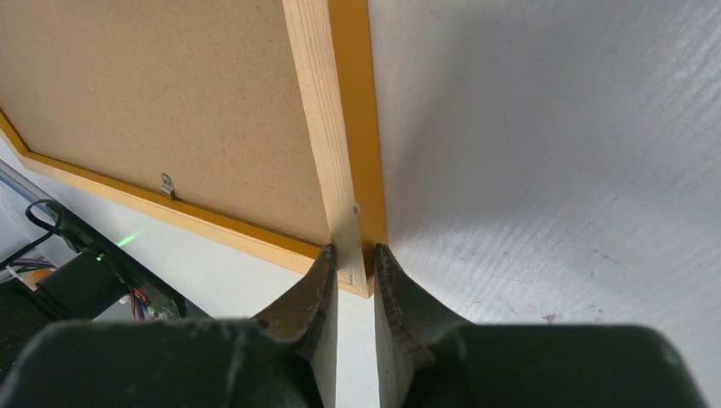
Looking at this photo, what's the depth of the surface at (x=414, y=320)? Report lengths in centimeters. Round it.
8
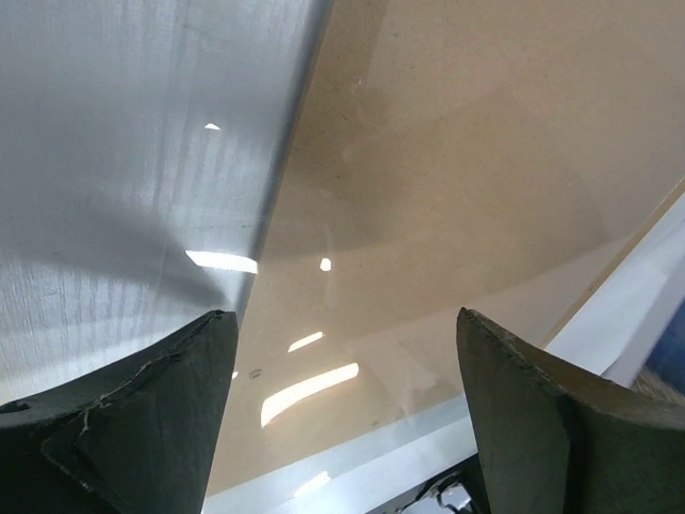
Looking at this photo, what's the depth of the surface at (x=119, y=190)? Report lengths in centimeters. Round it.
12
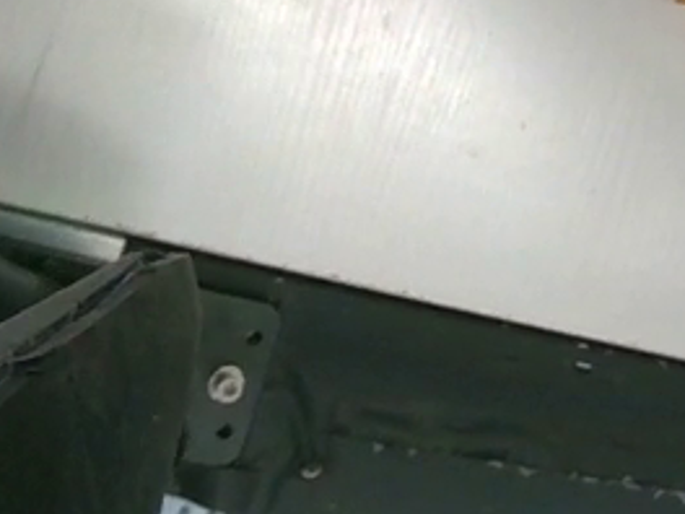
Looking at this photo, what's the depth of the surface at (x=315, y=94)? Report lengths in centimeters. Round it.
45
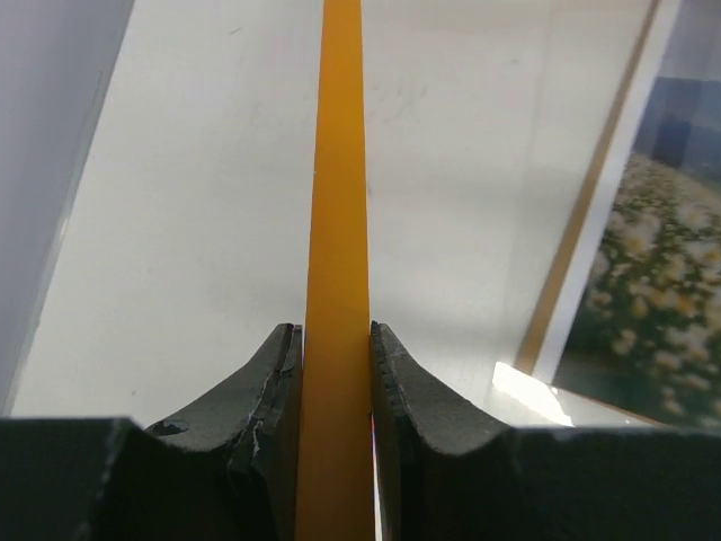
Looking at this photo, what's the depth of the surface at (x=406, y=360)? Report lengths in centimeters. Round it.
11
